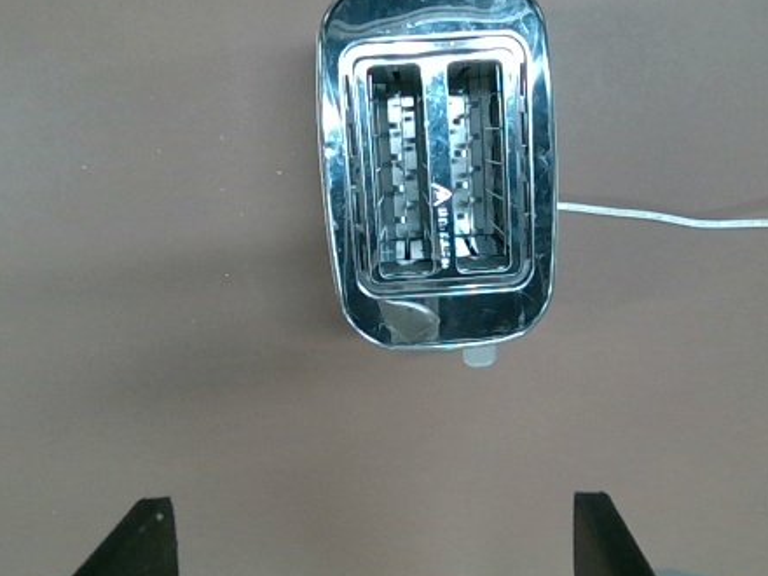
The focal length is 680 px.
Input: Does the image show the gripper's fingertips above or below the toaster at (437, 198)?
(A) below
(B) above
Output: A
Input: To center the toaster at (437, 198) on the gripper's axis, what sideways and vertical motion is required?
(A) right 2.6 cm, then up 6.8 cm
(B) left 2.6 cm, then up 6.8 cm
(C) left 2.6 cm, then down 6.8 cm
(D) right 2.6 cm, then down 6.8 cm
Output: A
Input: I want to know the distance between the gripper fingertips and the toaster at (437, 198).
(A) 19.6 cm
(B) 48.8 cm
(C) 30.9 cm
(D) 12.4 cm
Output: C
